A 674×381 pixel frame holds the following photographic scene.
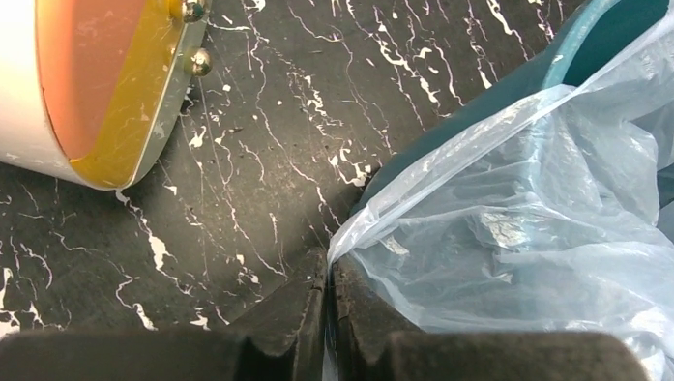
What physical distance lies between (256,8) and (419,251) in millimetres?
331

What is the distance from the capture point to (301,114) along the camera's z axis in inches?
15.60

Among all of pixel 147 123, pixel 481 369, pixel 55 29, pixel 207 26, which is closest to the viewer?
pixel 481 369

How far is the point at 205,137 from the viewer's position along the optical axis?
370 millimetres

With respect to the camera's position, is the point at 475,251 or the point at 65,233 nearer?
the point at 475,251

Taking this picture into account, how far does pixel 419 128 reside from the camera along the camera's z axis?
0.428 metres

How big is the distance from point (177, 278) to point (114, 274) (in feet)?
0.162

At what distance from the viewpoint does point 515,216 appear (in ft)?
0.428

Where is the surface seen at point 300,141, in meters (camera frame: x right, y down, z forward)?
(-0.034, -0.045, 0.393)

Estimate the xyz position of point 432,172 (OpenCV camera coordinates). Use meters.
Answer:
(0.032, -0.006, 0.139)

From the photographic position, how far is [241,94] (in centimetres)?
38.3

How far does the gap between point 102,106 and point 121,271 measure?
19.9cm

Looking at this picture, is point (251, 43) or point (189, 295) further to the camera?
point (251, 43)

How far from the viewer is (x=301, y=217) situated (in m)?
0.384

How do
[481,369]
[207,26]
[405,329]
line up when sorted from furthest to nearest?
[207,26], [405,329], [481,369]

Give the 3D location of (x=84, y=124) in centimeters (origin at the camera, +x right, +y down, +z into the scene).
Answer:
(-10.4, -2.7, 17.2)

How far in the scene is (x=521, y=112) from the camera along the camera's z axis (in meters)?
0.129

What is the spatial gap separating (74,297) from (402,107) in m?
0.338

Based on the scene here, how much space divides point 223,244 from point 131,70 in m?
0.189

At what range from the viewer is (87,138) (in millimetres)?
179

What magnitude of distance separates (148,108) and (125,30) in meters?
0.072

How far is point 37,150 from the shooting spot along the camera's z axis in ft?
0.567

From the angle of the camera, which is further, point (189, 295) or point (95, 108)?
point (189, 295)
